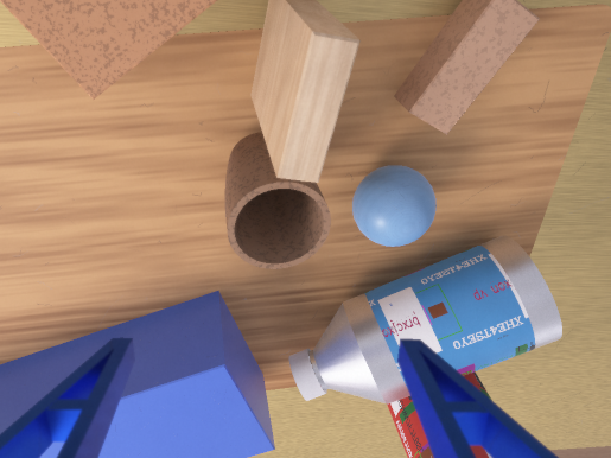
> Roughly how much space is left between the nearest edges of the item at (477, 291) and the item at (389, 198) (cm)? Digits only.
3.3
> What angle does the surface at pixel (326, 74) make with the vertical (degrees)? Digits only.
90
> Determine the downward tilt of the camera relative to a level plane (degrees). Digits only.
54
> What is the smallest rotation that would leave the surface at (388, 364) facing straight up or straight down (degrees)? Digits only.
31
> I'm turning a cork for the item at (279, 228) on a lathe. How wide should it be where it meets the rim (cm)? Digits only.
3.9
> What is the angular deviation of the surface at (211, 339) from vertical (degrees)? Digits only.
0
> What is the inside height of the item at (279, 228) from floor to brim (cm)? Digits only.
5.9
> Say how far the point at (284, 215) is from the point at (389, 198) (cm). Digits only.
5.2
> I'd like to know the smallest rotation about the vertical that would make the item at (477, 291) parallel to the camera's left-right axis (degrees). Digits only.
22
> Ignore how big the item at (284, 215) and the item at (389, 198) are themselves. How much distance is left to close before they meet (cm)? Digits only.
2.8
